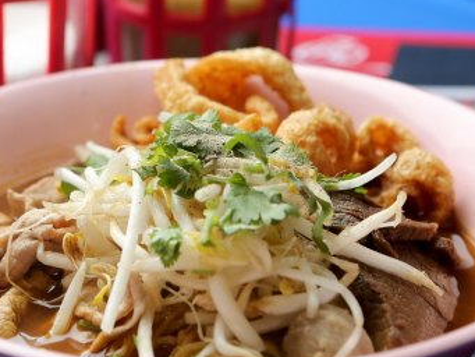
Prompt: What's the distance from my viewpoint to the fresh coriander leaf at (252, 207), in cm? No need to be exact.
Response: 39 centimetres.

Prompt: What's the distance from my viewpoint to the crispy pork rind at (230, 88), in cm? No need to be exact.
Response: 53 centimetres.

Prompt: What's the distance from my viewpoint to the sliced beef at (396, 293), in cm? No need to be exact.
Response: 41 centimetres.

